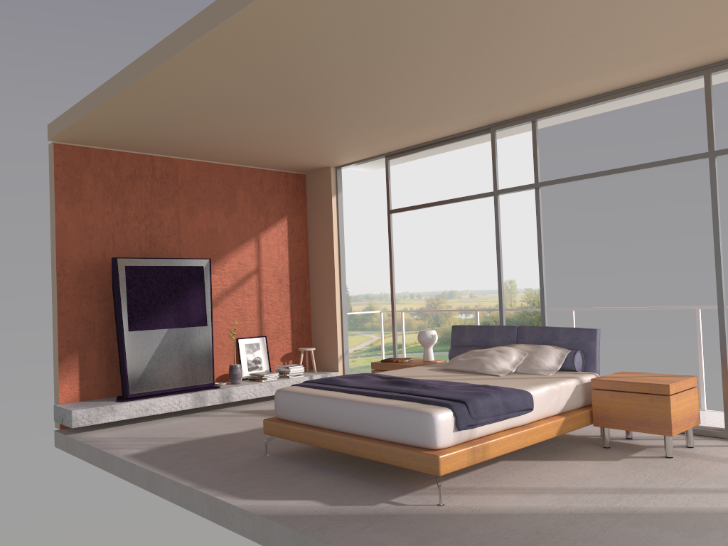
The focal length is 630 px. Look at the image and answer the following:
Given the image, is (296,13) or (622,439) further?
(622,439)

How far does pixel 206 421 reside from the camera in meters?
6.99

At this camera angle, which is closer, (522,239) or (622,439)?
(622,439)

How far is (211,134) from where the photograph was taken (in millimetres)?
6916

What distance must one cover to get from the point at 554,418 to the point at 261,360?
15.2 ft

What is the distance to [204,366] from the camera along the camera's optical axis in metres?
7.53

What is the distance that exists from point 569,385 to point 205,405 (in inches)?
167

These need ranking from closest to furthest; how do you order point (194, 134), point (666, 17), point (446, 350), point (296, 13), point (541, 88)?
point (296, 13) < point (666, 17) < point (541, 88) < point (194, 134) < point (446, 350)

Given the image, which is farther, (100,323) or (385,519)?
(100,323)

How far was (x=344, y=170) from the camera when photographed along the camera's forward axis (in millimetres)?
25957

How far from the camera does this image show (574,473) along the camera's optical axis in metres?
4.47

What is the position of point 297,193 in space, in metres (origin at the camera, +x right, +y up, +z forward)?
(-0.97, 1.16, 9.20)

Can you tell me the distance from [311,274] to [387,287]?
1672cm

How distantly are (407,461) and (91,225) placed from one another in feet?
16.1

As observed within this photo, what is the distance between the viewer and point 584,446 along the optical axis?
5.21 m

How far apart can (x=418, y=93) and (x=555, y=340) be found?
8.66 feet

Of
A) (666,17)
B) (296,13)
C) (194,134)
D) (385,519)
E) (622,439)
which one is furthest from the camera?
(194,134)

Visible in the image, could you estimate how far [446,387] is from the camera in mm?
4803

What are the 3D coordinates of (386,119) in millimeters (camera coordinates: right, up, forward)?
(235, 1612, 6603)

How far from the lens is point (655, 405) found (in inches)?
188

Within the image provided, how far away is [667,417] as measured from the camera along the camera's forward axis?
473 centimetres

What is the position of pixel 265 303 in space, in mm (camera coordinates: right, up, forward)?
(-1362, -418, 8720)

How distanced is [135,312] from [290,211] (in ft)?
9.39
